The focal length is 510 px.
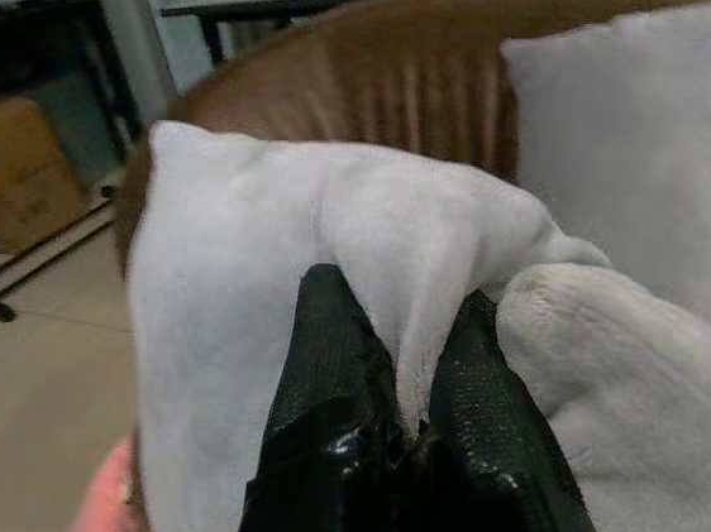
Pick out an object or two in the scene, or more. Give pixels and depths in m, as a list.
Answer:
- grey pillow (261,276): 0.111 m

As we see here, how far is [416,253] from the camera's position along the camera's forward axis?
0.072 meters

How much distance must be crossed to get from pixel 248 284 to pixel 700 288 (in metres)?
0.432

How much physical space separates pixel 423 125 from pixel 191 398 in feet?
1.987

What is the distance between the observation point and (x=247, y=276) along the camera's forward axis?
113 millimetres

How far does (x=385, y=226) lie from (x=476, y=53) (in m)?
0.649

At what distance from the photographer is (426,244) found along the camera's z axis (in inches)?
2.87

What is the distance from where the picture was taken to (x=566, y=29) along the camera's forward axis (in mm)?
619

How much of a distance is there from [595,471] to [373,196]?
0.053m

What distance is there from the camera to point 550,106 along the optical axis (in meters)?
0.518

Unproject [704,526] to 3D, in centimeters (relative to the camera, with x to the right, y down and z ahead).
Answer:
(4.5, 3.4, 6.8)

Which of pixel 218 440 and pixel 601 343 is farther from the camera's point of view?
pixel 218 440

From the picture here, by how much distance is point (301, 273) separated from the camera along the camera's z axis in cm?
10.3

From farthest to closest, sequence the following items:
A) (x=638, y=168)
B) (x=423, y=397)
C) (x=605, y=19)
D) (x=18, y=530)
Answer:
(x=18, y=530) → (x=605, y=19) → (x=638, y=168) → (x=423, y=397)

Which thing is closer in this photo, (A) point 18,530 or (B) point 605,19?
(B) point 605,19

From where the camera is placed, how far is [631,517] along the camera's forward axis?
2.76 inches

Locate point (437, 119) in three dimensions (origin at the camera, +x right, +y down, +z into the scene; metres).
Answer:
(0.106, -0.191, 0.669)

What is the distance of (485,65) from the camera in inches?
25.55
